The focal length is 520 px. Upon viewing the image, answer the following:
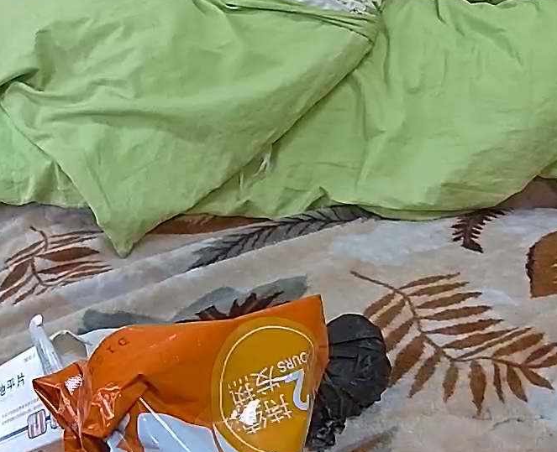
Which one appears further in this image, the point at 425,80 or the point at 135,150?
the point at 425,80

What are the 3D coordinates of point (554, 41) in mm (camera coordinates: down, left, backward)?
(-224, -304, -492)

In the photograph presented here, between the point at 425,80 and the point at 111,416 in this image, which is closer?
the point at 111,416

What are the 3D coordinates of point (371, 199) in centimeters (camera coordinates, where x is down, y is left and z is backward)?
(-2.8, -9.0, -49.9)

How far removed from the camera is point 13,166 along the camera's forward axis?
48.5cm

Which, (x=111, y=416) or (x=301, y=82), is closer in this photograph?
(x=111, y=416)

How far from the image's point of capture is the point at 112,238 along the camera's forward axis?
453 millimetres

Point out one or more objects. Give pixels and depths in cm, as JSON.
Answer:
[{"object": "crumpled orange-and-white plastic bag", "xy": [205, 437], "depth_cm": 9.7}]

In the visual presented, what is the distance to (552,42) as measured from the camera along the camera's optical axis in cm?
49.2

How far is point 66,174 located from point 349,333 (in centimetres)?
33.4

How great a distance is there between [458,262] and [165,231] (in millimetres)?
264

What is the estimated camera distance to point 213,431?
99 mm

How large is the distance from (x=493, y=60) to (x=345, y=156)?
19.8cm

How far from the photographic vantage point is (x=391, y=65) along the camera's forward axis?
1.721ft

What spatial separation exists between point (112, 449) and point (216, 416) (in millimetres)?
23

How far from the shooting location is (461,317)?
1.089 ft

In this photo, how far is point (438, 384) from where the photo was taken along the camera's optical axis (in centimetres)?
27.1

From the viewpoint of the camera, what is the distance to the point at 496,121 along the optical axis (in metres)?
0.478
